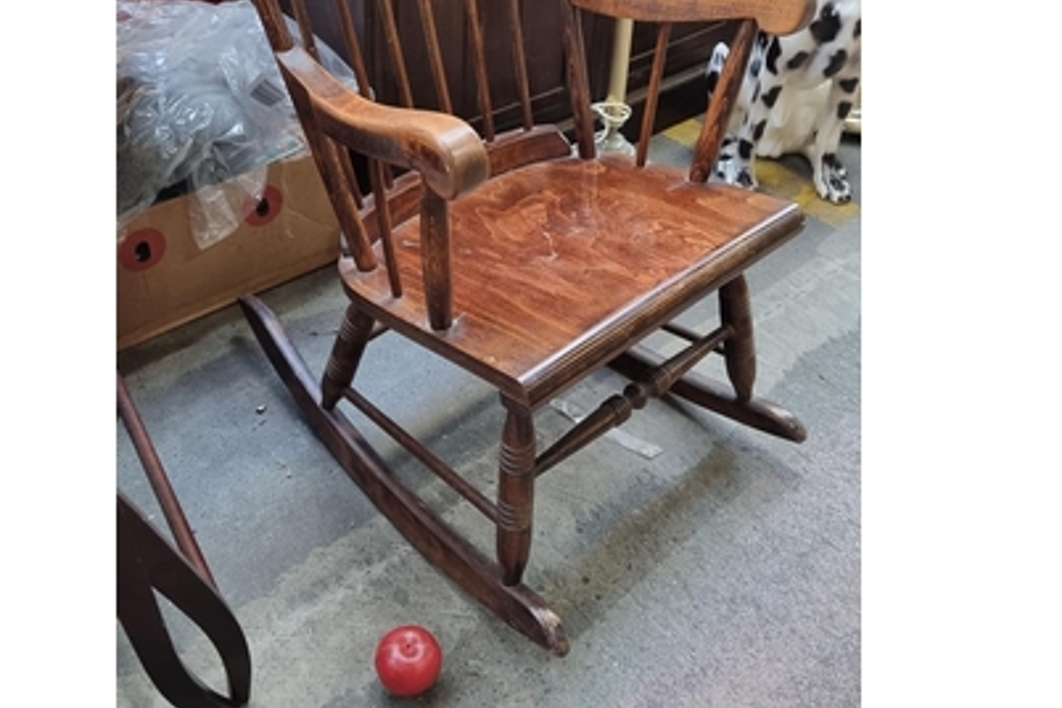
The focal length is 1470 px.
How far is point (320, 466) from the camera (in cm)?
198.4
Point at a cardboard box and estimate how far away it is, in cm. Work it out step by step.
Position in the image: (225, 262)
Edges: (117, 302), (328, 202)
Apparent span = √((328 - 117)² + (302 - 202)²) = 233 px
True span ≈ 35.0 cm
Distance from the camera = focal length · true span / apparent span = 1470 · 35.0 / 233 = 220.8 cm
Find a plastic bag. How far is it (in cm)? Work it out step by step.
Position in the image: (199, 106)
Edges: (199, 1), (199, 247)
Apparent span = 247 - 1 = 246 px
True span ≈ 35.4 cm
Distance from the camera = focal length · true span / apparent span = 1470 · 35.4 / 246 = 211.5 cm
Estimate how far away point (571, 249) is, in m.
1.773
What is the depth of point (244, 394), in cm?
208.6
